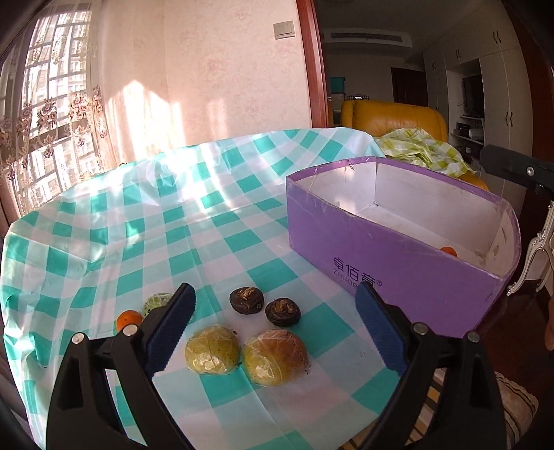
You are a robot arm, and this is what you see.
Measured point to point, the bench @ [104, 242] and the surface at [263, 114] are 0.805 m apart.
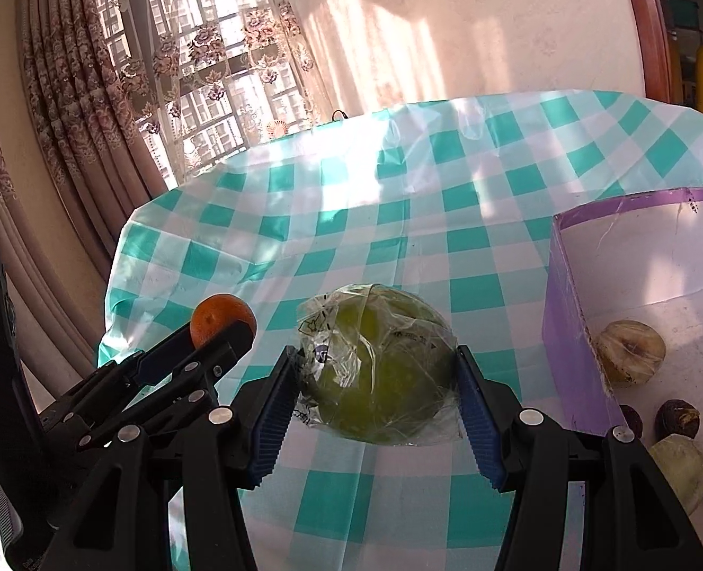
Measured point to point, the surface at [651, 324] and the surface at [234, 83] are 1.494 m apart.
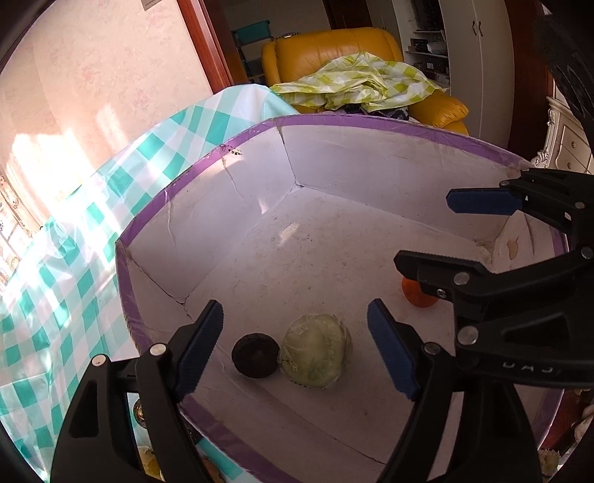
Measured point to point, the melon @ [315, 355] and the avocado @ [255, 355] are 0.053 m apart.
